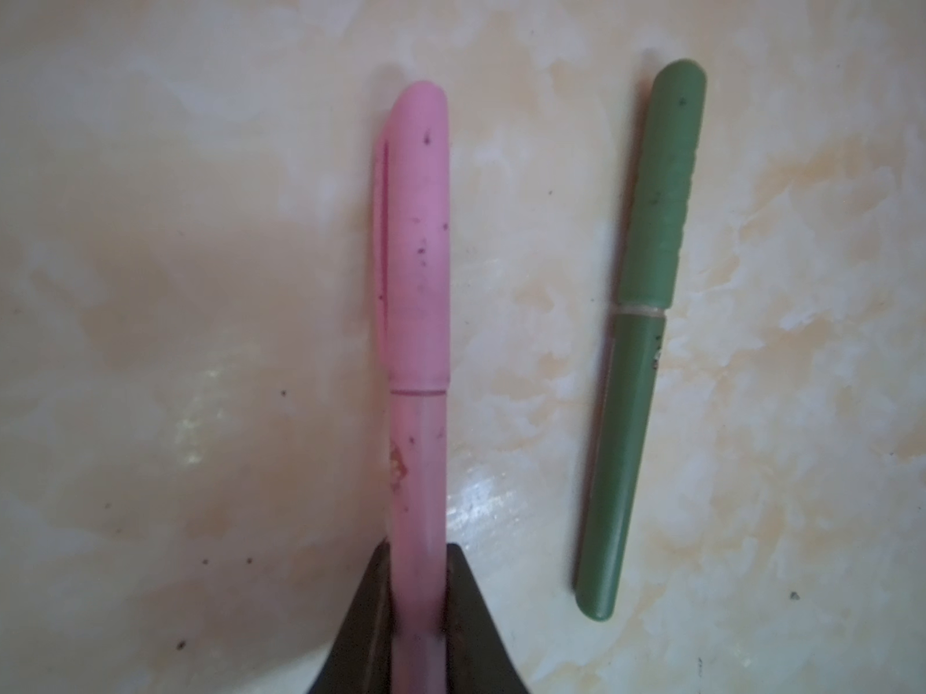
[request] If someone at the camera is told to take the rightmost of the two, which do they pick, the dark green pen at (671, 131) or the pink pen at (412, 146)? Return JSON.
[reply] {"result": "the dark green pen"}
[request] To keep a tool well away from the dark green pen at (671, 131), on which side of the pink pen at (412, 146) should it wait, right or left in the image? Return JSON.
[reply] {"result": "left"}
